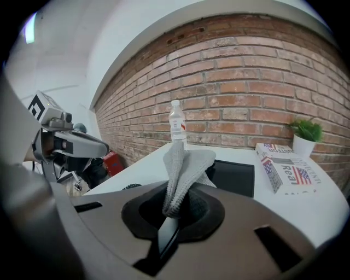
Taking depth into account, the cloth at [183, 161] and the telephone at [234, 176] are 7.4 centimetres apart.
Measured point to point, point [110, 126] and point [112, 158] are 48.7 centimetres apart.
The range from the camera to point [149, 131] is 61.4 centimetres.
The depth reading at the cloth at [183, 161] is 10.7 centimetres.
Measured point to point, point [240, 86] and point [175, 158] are 39.1 centimetres apart.
